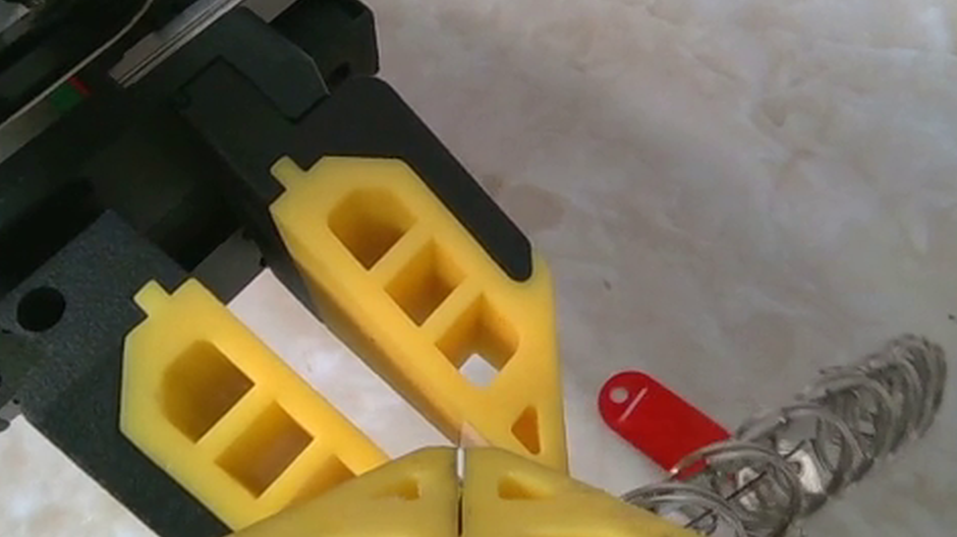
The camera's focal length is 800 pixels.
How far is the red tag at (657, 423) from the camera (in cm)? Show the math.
Real span: about 2.3 cm
Endpoints: (638, 451), (678, 394)
Apparent span = sqrt((678 - 638)^2 + (451 - 394)^2) = 70 px
Depth = focal length * real span / apparent span = 800 * 2.3 / 70 = 26.3 cm
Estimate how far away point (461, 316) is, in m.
0.116
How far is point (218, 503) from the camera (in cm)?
10.0
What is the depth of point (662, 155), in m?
0.321
